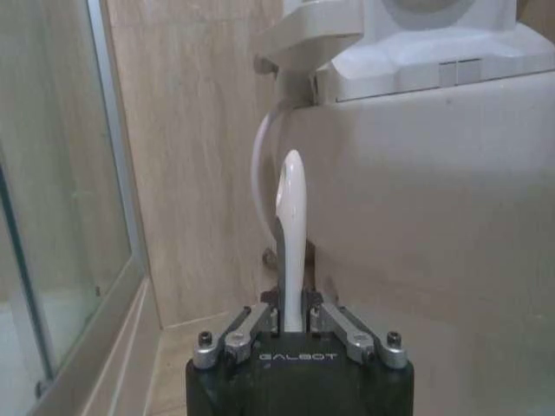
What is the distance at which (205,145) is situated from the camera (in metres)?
0.610

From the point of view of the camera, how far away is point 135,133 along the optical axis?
57.6 cm

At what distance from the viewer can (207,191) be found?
24.32 inches

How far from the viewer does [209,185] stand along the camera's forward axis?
2.027 ft

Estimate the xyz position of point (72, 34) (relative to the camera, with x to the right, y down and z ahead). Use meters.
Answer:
(-0.373, -0.244, 0.503)

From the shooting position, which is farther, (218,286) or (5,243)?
(218,286)

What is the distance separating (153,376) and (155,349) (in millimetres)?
67

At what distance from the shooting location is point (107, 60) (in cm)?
55.3

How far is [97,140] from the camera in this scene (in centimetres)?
53.7

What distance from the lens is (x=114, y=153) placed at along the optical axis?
0.568m

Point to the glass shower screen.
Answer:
[52, 191]

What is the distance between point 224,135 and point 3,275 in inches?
15.89

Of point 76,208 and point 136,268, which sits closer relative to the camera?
point 76,208

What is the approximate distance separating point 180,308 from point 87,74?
39.8cm

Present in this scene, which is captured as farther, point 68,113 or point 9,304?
point 68,113

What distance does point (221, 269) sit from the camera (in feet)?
2.142

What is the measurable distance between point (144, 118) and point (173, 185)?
0.391 feet

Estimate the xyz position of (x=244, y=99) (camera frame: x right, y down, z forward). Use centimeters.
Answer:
(-7.5, -19.2, 62.6)
